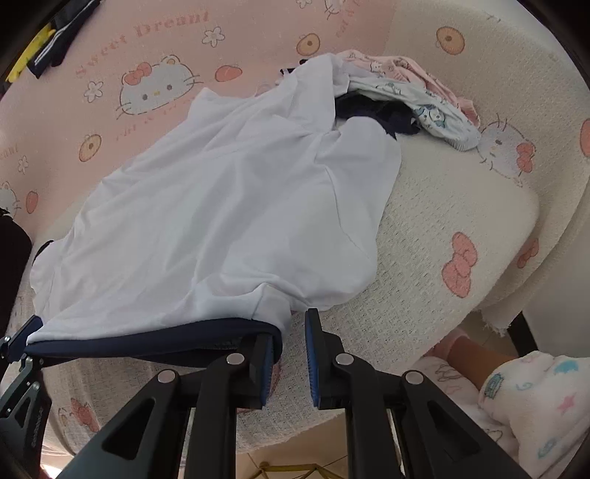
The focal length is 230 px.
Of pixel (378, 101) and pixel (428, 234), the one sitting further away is pixel (378, 101).
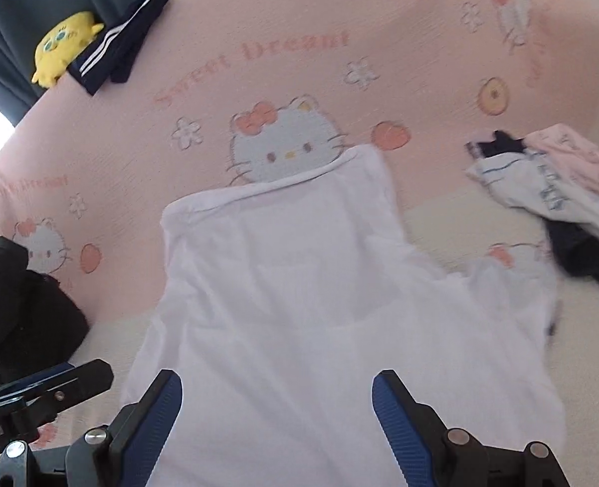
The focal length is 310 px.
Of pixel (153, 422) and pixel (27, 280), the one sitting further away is pixel (27, 280).
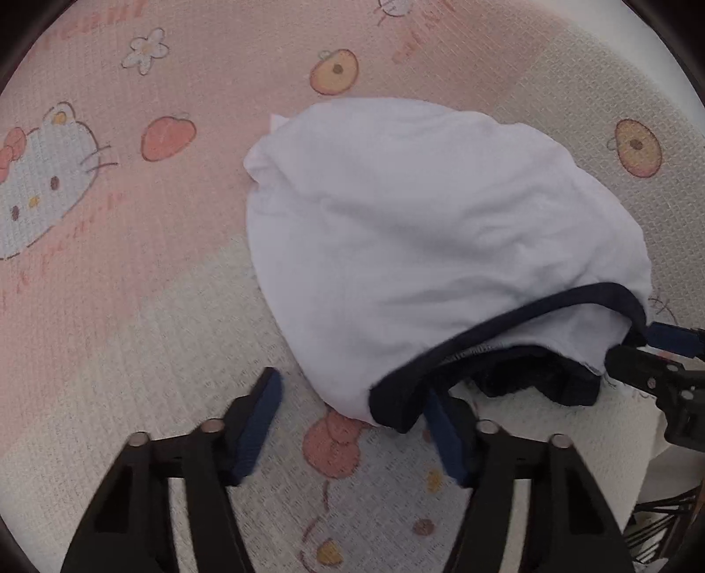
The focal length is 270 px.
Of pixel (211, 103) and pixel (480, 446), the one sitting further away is pixel (211, 103).
